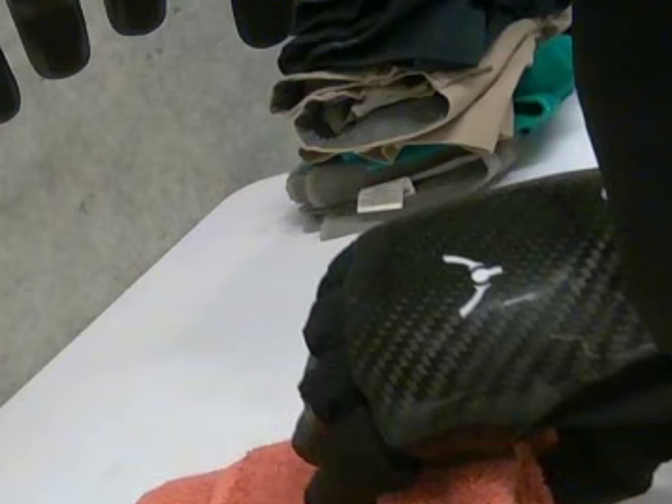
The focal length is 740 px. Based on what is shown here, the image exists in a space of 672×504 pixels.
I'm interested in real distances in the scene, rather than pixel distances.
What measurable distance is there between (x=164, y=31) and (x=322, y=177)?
40.7cm

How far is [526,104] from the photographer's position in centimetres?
60.5

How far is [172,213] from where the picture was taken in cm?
91.6

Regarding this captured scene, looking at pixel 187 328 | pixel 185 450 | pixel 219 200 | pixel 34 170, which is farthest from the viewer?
pixel 219 200

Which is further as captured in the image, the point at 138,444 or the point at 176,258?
the point at 176,258

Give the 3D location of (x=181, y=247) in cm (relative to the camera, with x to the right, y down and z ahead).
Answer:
(-18.8, -0.6, 88.7)

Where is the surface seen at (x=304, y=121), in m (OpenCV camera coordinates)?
(-0.029, -0.114, 0.650)

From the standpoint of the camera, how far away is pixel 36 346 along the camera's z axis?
0.737 metres

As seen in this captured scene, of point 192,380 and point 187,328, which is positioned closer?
point 192,380

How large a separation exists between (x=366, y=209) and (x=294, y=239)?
0.102 meters

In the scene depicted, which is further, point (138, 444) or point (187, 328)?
point (187, 328)

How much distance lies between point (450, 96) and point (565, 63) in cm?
12.1

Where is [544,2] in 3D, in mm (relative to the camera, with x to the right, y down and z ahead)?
(169, -204, 624)

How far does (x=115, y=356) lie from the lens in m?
0.670

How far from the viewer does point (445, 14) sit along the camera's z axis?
1.807ft

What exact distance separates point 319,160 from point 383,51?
0.134 meters

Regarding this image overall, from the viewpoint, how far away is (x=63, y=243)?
780 mm

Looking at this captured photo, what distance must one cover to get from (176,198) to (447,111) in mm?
466

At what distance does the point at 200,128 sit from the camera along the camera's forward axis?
3.211 ft

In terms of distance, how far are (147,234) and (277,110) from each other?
29.4cm

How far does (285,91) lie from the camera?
659 millimetres

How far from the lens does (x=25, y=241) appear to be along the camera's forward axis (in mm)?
742

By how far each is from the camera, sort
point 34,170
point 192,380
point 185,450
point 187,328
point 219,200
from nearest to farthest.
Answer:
point 185,450 < point 192,380 < point 187,328 < point 34,170 < point 219,200
